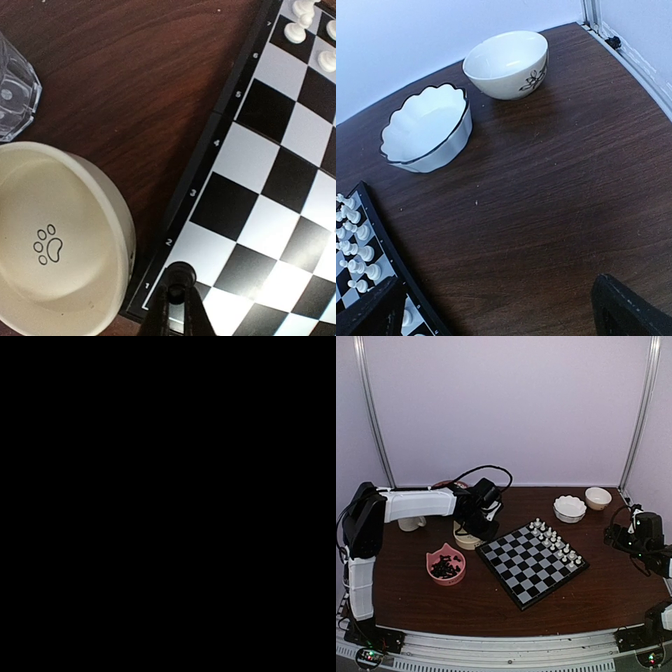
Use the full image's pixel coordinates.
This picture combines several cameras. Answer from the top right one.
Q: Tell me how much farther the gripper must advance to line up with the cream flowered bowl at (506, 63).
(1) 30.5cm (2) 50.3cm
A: 1
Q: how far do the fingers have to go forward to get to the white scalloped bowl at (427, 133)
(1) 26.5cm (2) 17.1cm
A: 1
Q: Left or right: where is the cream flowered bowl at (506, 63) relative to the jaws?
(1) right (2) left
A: 1
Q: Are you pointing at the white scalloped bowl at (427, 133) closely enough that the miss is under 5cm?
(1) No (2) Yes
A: 1
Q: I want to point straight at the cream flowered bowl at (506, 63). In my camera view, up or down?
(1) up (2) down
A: 1
